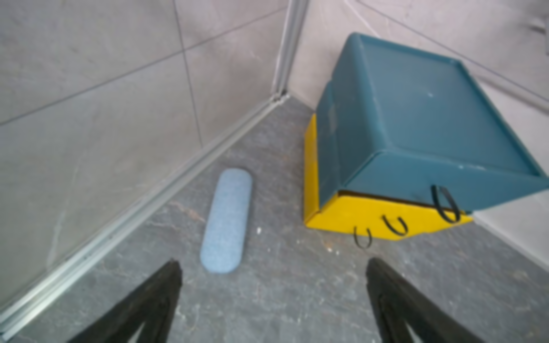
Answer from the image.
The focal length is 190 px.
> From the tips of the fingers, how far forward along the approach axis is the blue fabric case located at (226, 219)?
Approx. 16.8 centimetres.
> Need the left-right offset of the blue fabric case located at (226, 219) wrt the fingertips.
Left: 7.4 centimetres.
